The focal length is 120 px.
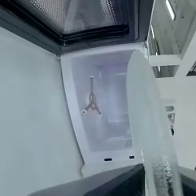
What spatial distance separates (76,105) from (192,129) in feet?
9.715

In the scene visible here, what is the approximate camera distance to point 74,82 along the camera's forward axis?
0.357m

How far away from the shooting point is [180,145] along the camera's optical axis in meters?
2.244

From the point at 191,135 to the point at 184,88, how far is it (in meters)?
1.260

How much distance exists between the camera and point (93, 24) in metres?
0.247

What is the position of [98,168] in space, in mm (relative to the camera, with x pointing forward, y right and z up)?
(366, -13, -218)

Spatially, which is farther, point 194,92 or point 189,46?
point 194,92

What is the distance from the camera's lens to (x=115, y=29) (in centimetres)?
24.9

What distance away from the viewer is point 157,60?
2683 mm

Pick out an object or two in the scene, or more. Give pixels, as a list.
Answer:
- three-armed hub (90, 98)

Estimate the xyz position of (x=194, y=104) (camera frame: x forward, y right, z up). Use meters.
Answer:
(2.359, 2.314, -0.131)

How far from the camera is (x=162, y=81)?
112.90 inches

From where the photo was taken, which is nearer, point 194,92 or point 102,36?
point 102,36

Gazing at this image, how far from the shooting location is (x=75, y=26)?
256 millimetres

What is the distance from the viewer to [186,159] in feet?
6.888

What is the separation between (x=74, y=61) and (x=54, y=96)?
0.105 m

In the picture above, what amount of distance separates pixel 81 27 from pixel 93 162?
1.212 ft

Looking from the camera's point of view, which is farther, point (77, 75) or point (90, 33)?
point (77, 75)
